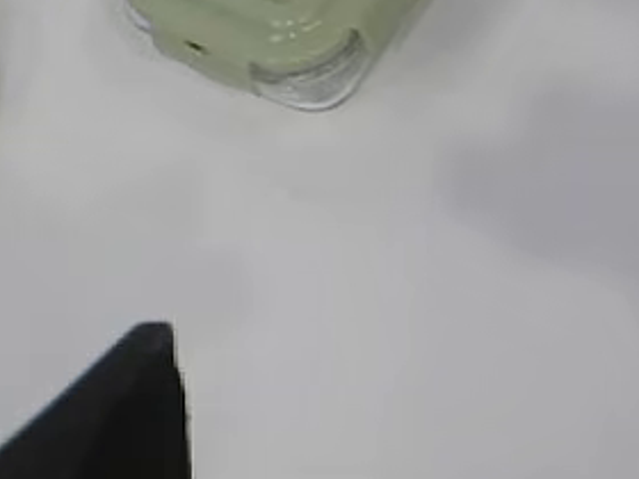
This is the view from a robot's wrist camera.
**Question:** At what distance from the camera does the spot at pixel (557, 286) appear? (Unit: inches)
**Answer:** 15.4

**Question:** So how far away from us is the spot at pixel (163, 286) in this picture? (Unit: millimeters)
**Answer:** 430

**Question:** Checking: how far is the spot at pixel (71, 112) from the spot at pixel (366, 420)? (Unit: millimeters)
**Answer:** 187

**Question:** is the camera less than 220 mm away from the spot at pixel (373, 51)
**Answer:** No

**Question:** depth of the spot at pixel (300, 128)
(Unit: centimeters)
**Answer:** 44.7

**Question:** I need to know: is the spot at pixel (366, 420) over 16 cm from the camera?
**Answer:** Yes

